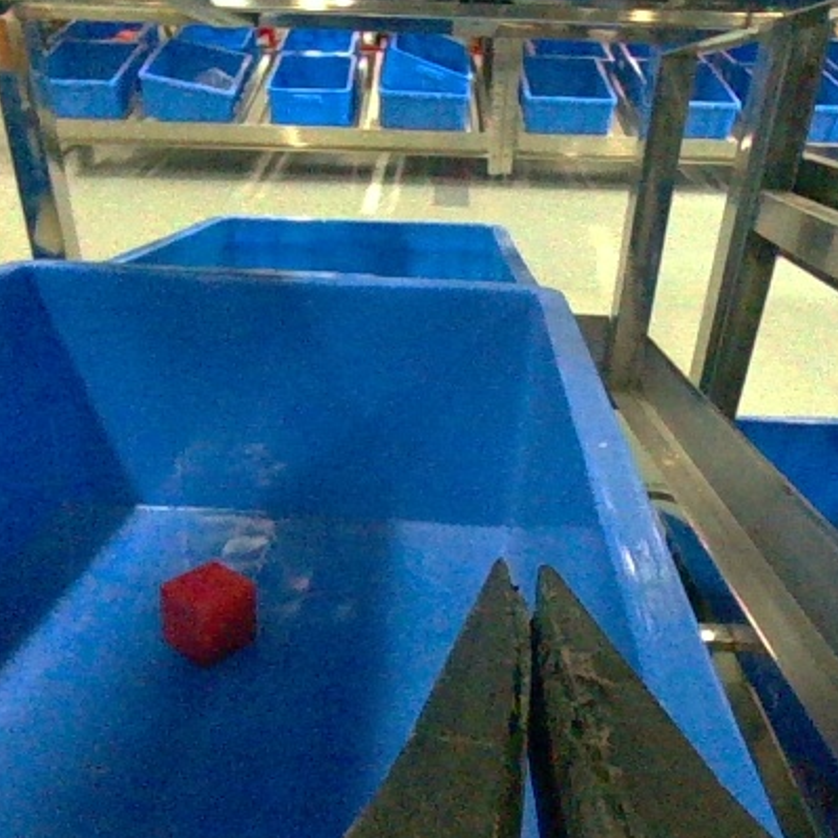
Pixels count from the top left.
[request] What would you say the width of the magnetic block is? In inches, please. A rough figure will do. Leave out the unit.
[reply] 2
